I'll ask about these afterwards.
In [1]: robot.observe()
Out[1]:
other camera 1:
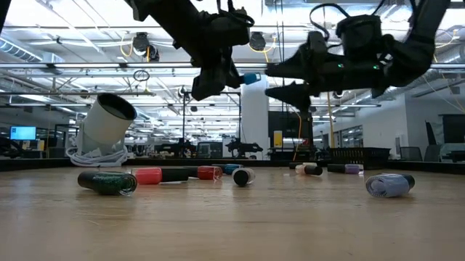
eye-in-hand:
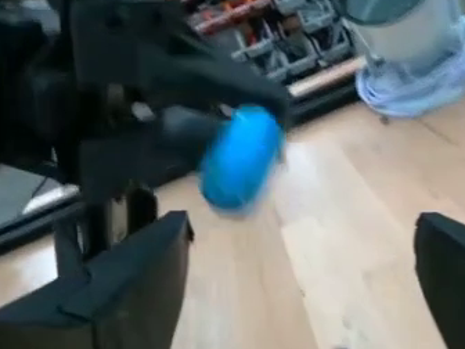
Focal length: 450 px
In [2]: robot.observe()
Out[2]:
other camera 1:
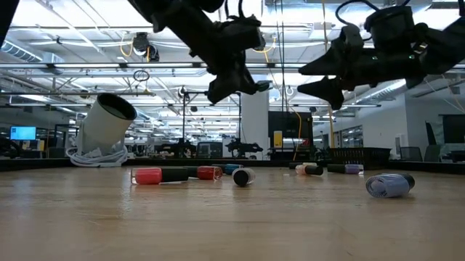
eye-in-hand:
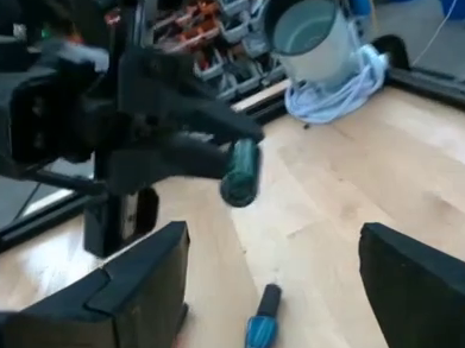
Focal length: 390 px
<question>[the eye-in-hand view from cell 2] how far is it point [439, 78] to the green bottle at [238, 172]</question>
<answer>2.695 m</answer>
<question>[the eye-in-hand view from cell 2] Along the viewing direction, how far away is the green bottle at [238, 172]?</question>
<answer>0.166 m</answer>
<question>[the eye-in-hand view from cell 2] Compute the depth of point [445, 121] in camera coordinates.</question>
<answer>0.449 m</answer>
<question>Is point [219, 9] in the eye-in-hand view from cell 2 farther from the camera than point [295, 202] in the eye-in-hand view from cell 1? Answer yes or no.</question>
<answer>yes</answer>
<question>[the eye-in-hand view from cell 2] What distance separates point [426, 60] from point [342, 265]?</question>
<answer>2.849 m</answer>
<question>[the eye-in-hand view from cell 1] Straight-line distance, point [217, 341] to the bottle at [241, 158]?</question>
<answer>0.246 m</answer>
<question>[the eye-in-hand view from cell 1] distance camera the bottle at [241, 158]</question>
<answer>0.126 m</answer>
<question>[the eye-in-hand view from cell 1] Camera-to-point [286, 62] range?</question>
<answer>2.212 m</answer>
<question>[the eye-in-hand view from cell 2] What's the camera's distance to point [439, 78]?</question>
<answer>2.434 m</answer>
